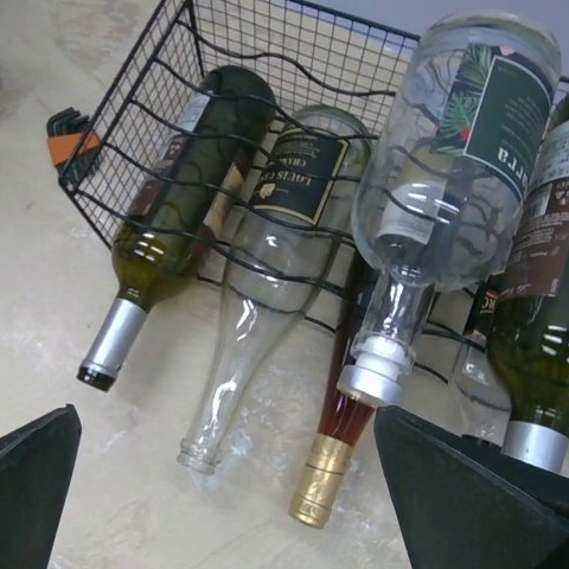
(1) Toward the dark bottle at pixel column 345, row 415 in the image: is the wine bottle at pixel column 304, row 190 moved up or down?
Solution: down
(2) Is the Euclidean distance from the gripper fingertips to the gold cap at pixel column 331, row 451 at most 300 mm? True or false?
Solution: True
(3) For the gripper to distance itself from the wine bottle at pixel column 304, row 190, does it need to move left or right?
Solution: left
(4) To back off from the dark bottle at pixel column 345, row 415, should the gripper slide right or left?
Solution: left
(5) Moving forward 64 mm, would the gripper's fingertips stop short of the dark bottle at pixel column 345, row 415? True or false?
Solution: True
